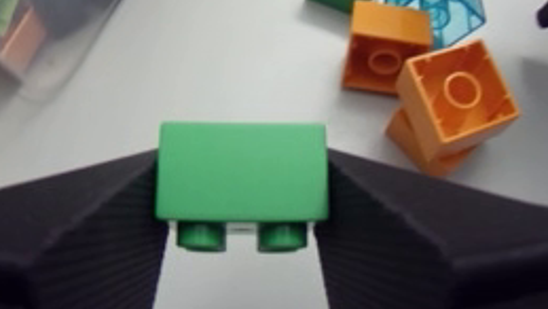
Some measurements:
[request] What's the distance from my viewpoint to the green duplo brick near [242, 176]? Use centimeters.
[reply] 9
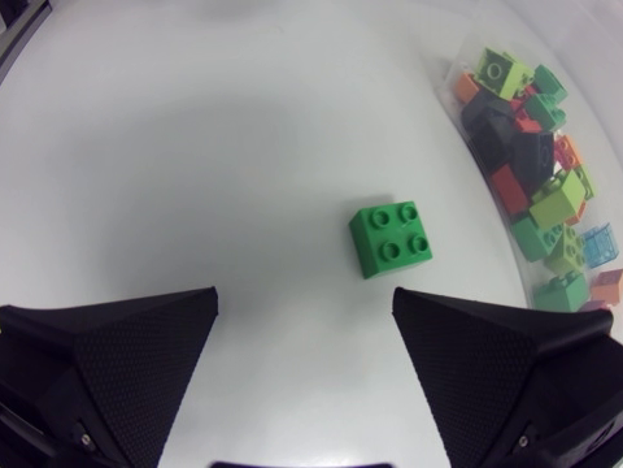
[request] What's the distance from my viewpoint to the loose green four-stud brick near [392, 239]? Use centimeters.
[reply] 14
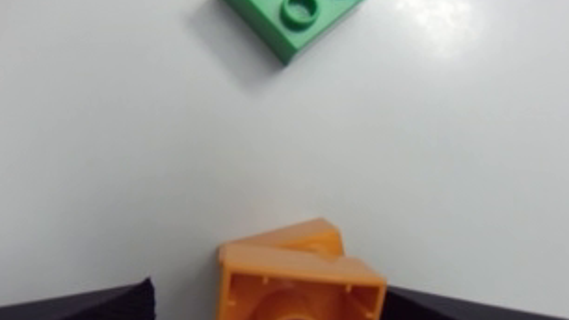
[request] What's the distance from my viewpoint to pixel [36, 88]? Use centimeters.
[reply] 11
